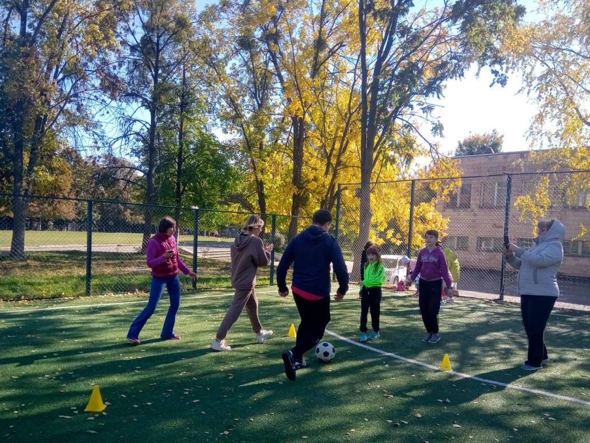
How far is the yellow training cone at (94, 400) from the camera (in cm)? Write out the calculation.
Opposite edges: (97, 385), (87, 412)
Physical size ≈ 27.7 cm
Apparent size = √((97 - 87)² + (412 - 385)²) = 29 px
Focal length ≈ 500 px
Distance from the camera = focal length × physical size / apparent size = 500 × 27.7 / 29 = 477.6 cm
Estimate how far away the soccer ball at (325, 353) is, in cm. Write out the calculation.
Opposite edges: (325, 341), (325, 362)
Physical size ≈ 28.7 cm
Apparent size = 362 - 341 = 21 px
Distance from the camera = focal length × physical size / apparent size = 500 × 28.7 / 21 = 683.3 cm
